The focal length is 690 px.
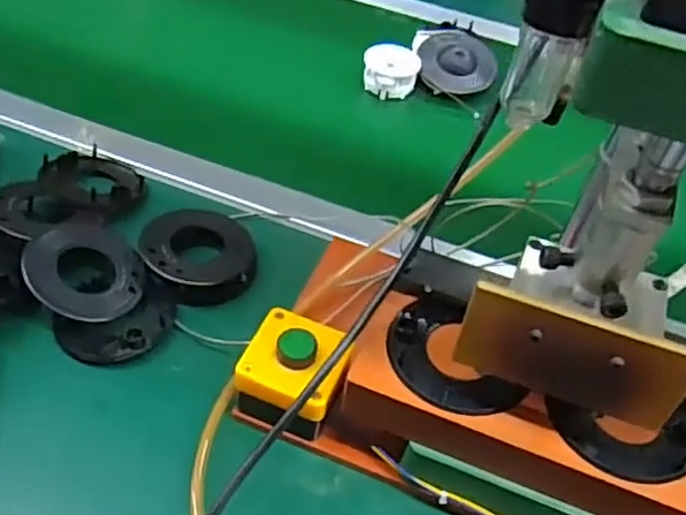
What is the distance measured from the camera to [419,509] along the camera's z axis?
1.527ft

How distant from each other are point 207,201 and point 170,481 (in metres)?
0.277

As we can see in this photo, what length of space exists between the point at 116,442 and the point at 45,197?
24.5cm

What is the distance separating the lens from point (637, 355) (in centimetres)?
35.4

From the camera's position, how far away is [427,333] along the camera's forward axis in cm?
45.9

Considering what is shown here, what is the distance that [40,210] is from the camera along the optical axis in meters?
0.618

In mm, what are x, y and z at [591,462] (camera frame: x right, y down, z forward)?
(147, 124, 410)

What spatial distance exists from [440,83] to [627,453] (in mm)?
536

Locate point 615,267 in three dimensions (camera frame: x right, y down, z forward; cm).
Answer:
(13.7, 0.7, 35.8)

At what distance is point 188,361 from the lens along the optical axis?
554mm

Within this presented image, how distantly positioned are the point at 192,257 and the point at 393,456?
245 millimetres

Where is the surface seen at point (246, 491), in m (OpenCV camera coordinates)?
(-0.068, 0.165, 0.465)

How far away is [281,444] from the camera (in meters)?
0.487

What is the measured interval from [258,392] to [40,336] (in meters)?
0.201

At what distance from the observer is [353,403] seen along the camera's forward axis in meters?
0.455

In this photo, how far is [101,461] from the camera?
0.507m

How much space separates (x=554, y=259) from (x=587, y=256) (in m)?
0.016

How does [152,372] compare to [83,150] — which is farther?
[83,150]

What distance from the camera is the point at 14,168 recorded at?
2.193ft
